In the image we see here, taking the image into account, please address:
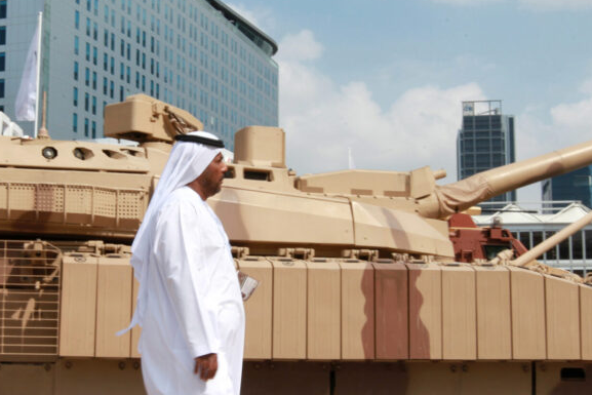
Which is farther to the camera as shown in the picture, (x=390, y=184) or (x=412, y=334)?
(x=390, y=184)

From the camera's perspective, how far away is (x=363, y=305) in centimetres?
1191

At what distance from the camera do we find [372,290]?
12.0 meters

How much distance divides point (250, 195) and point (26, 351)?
334 centimetres

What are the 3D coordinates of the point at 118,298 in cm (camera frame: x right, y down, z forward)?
(-206, 117, 1147)

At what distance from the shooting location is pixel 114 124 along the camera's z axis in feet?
43.8

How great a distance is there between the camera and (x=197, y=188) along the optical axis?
19.2 feet

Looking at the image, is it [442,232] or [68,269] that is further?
[442,232]

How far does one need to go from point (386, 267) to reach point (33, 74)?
19202 millimetres

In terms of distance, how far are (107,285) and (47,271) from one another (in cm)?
76

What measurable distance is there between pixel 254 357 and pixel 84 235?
2594mm

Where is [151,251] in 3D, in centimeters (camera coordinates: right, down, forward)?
(-81, 30, 554)

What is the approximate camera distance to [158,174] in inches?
487

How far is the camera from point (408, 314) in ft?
39.3

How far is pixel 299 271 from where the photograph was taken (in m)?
11.9

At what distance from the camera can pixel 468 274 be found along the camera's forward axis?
12.2 m

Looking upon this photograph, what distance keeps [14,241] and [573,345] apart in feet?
22.2

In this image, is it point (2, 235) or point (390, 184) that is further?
point (390, 184)

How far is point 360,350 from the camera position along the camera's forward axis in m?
11.8

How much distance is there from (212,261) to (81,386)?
6.89 m

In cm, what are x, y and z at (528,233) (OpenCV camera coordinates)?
(1502, 235, 6702)
